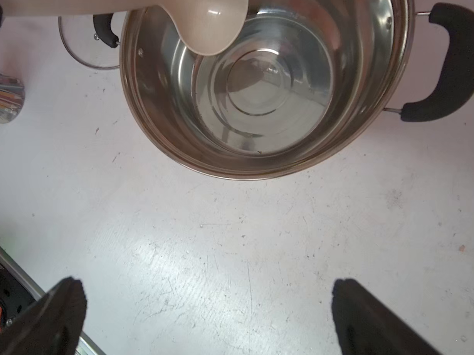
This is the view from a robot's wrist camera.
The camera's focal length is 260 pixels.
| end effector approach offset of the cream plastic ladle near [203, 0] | 10 in |
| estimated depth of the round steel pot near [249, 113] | 14 in |
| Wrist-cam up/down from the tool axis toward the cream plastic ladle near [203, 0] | up |
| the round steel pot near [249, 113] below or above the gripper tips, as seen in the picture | above |
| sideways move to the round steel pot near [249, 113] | right: 2 in |
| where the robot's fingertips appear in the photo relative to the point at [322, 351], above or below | above |
